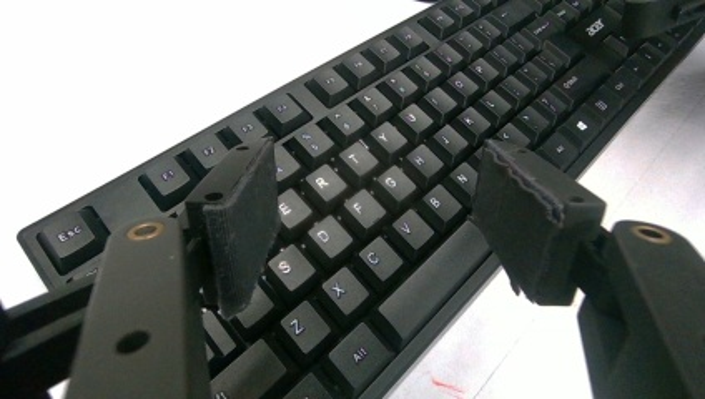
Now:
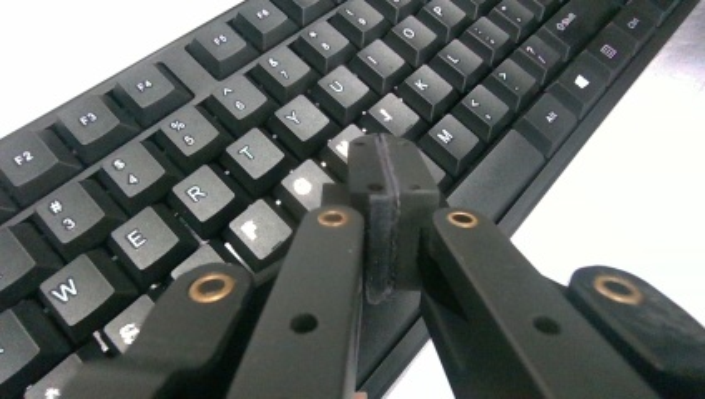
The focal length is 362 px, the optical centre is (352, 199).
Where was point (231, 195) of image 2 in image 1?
[345, 185]
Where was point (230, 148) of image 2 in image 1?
[342, 154]
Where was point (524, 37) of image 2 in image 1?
[540, 92]
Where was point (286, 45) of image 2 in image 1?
[374, 87]
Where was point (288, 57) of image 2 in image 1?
[377, 95]
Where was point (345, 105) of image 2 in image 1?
[416, 131]
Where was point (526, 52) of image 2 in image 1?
[542, 103]
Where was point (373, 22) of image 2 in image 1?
[434, 75]
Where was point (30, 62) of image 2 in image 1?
[186, 87]
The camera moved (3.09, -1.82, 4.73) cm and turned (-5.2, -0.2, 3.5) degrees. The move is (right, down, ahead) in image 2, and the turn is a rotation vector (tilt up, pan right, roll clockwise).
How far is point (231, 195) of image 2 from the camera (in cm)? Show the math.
In image 1: (345, 185)
Lens distortion: small
Corrected for the turn = (345, 185) rotated by (5.2, 0.2, -3.5) degrees = (344, 152)
Shift in x = 344 - 231 = 113 px
Pixels from centre = 344 - 352 = -8 px
Depth = (focal length * move right - pixels from centre * move ahead) / shift = (362 * 3.09 - (-8) * 4.73) / 113 = (1118.58 - (-37.84)) / 113 = 1156.42 / 113 = 10.2 cm
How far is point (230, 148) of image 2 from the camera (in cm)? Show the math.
In image 1: (342, 154)
Lens distortion: small
Corrected for the turn = (342, 154) rotated by (5.2, 0.2, -3.5) degrees = (339, 121)
Shift in x = 339 - 230 = 109 px
Pixels from centre = 339 - 352 = -13 px
Depth = (focal length * move right - pixels from centre * move ahead) / shift = (362 * 3.09 - (-13) * 4.73) / 109 = (1118.58 - (-61.49)) / 109 = 1180.07 / 109 = 10.8 cm
